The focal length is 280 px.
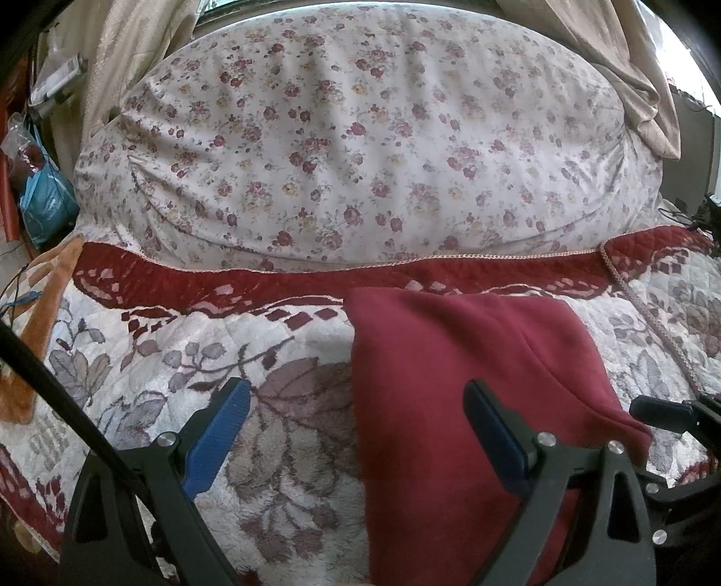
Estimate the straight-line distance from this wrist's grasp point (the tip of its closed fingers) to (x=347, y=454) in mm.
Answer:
81

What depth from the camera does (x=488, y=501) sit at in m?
0.094

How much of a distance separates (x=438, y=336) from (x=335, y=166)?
0.326 metres

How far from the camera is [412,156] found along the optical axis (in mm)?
390

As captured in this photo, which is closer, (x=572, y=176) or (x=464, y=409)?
(x=464, y=409)

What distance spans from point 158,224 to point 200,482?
51.0cm

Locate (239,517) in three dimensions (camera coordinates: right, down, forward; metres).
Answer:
(-0.077, 0.143, 0.130)

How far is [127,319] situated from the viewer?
0.325m

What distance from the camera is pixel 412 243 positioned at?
0.417 metres

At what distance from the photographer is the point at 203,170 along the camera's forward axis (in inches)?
16.05

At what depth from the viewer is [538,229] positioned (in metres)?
0.397

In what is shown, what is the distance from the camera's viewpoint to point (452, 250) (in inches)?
16.53

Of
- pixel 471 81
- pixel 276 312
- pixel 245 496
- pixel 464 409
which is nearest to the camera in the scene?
pixel 464 409

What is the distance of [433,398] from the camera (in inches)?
5.61

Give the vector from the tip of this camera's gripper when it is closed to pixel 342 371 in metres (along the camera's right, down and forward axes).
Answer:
(-0.012, 0.026, 0.104)

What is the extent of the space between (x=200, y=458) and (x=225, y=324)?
0.262m

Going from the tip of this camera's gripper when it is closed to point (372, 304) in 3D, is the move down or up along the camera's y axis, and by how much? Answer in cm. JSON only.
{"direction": "up", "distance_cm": 3.3}

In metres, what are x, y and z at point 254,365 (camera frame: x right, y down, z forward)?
(-0.096, 0.060, 0.244)

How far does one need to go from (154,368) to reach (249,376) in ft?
0.392

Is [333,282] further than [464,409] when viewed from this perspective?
Yes

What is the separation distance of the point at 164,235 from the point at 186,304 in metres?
0.163

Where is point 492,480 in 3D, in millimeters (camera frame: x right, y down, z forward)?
(66, 87, 102)

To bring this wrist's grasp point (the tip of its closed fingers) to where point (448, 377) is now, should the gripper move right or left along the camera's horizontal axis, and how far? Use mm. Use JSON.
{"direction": "right", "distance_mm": 55}

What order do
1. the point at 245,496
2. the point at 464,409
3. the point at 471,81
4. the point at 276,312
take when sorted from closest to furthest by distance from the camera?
the point at 464,409 → the point at 245,496 → the point at 276,312 → the point at 471,81

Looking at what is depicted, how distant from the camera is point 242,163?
16.01 inches

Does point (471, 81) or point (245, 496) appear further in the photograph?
point (471, 81)

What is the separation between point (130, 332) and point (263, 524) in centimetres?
35.4
